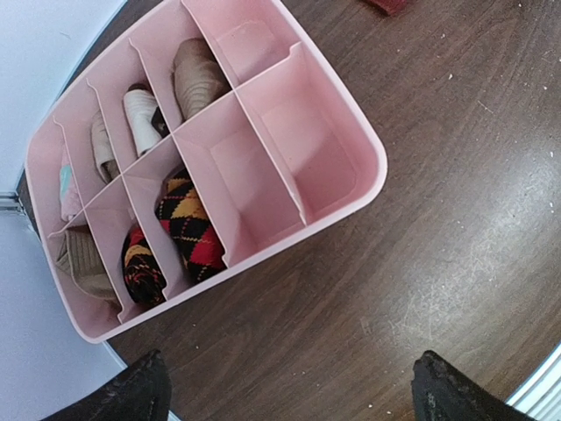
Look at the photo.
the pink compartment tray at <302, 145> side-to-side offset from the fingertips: Right: 0.4 inches.
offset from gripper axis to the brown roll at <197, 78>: Left: 3.2 inches and up: 4.1 inches.
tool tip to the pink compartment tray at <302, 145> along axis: 7.7 inches.
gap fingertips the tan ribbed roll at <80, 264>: 9.2 inches.
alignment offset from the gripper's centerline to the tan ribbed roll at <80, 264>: Left: 7.6 inches and down: 1.7 inches.
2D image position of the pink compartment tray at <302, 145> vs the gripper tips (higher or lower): Higher.
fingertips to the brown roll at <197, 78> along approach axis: 7.6 inches.
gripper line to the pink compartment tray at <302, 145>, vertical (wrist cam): Up: 1.6 inches.
